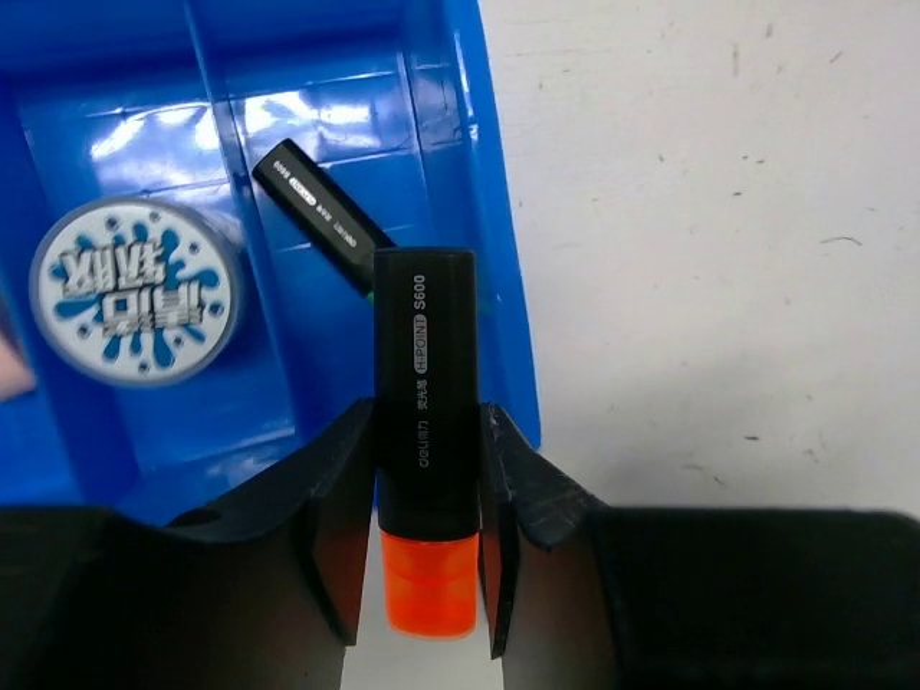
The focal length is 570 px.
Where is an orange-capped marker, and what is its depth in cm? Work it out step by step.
Pixel: (426, 434)
Edges: (425, 250), (429, 637)
Size in pixels = sqrt((429 - 425)**2 + (637 - 250)**2) = 387 px
Physical size ~ 10.0 cm
Depth = focal length * physical size / size in pixels = 570 * 10.0 / 387 = 14.7 cm
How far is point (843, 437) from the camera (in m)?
0.362
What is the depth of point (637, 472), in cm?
33.3
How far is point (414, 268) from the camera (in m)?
0.131
